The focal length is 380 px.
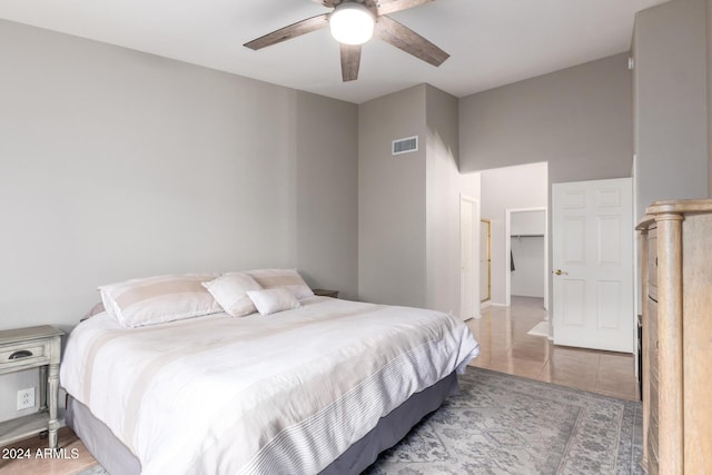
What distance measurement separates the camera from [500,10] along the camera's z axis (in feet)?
9.55

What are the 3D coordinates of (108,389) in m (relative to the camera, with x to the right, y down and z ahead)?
(-1.21, 0.75, 1.85)

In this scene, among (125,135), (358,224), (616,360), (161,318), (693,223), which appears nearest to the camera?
(693,223)

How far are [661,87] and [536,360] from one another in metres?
2.64

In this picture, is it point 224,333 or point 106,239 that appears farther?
point 106,239

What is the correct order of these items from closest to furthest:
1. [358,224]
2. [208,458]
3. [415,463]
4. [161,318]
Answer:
[208,458]
[415,463]
[161,318]
[358,224]

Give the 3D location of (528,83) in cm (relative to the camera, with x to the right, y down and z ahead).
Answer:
(205, -182, 446)

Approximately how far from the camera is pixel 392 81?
14.1 feet

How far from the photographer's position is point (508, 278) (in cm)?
723

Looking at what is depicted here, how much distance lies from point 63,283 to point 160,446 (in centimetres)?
208

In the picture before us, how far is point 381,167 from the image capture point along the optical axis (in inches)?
189

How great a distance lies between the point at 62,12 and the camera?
2.62 meters

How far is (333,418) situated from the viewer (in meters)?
1.62

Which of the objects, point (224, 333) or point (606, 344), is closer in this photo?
point (224, 333)

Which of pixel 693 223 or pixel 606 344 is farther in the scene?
pixel 606 344

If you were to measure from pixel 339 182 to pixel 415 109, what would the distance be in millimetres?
1267

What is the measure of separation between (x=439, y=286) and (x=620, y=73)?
293 centimetres

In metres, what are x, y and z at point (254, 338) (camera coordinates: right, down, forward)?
(-0.55, 0.55, 2.05)

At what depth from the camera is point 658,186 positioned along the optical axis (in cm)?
290

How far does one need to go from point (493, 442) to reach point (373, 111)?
393cm

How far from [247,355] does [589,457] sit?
1.98 metres

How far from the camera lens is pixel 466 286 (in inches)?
227

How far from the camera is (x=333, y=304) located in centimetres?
320
